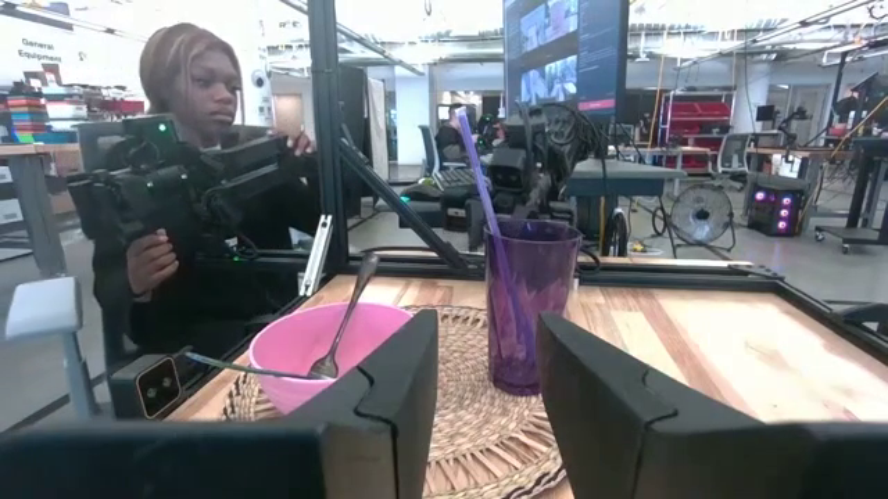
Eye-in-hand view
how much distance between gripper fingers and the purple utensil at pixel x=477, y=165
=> Around 0.289m, I'd say.
